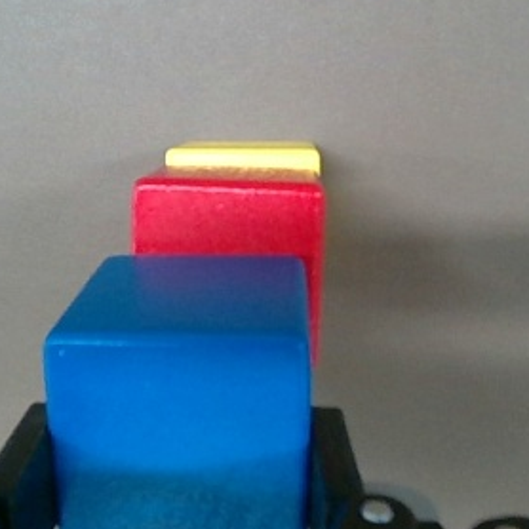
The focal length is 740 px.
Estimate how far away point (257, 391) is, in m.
0.138
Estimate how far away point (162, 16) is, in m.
0.281
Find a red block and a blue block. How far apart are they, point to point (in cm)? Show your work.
Red block: at (254, 214), depth ≈ 18.6 cm
Blue block: at (177, 358), depth ≈ 13.8 cm
Gap in the image plane ≈ 2.9 cm
Depth gap = 18.6 - 13.8 = 4.8 cm
Straight-line distance = √(gap in the image plane² + depth gap²) = √(2.9² + 4.8²) = 5.6 cm
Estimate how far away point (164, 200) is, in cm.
18.7
